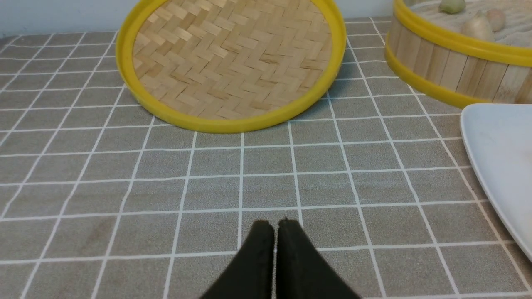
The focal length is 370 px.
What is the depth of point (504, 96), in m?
0.367
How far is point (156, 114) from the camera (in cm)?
38.6
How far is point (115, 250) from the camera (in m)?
0.274
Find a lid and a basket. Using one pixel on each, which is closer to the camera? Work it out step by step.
Lid: pixel (232, 62), depth ≈ 44.2 cm
Basket: pixel (440, 66), depth ≈ 38.8 cm
Compare the depths: 38.8 < 44.2
Answer: basket
